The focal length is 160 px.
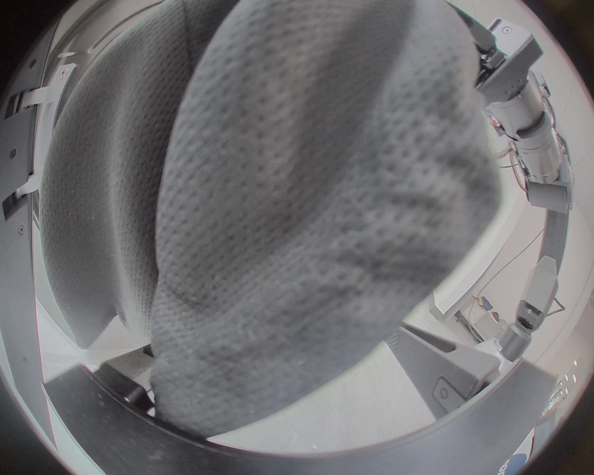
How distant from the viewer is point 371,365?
0.531 metres

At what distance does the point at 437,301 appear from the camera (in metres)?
1.310

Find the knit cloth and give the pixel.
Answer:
(309, 204)
